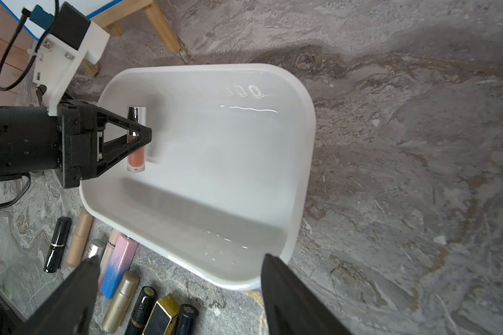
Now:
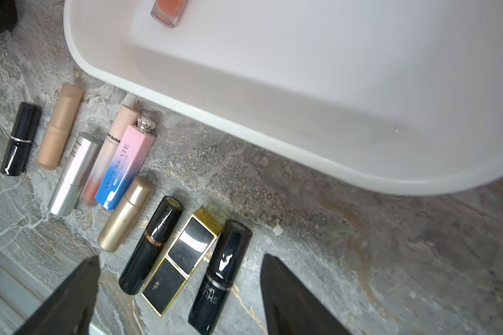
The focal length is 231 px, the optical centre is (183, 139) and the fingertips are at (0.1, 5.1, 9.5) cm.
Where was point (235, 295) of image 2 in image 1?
out of view
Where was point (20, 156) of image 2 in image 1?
[56, 257]
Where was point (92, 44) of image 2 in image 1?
[95, 190]
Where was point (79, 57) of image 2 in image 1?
[85, 203]
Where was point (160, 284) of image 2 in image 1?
out of view
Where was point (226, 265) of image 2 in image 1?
out of view
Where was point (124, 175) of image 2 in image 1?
[117, 272]
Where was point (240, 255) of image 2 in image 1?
out of view
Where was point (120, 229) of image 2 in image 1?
[116, 314]
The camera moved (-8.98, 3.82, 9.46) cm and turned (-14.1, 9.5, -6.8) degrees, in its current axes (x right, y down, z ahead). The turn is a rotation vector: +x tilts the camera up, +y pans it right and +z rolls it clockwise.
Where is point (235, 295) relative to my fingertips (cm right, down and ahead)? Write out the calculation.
In image 1: out of view, so can't triangulate
Depth by eye ~ 17.3 cm
Right of the camera ~ 3.9 cm
Down from the camera ~ 10.9 cm
From the fingertips = (right, down, depth) - fingertips = (3.9, 10.9, 17.3) - (0.1, 5.1, 9.5) = (3.8, 5.8, 7.8) cm
Would the fingertips close on that exact spot? no
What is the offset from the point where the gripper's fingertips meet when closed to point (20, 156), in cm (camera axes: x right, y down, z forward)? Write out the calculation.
In image 1: (56, 257)
Lens distortion: small, but non-square pixels can throw off triangulation
Depth by eye ~ 25.4 cm
Right of the camera ~ -17.9 cm
Down from the camera ~ 1.7 cm
From the fingertips = (right, down, depth) - fingertips = (-17.9, 1.7, 25.4) - (0.1, 5.1, 9.5) = (-18.0, -3.4, 15.9) cm
Would the fingertips close on that exact spot? no
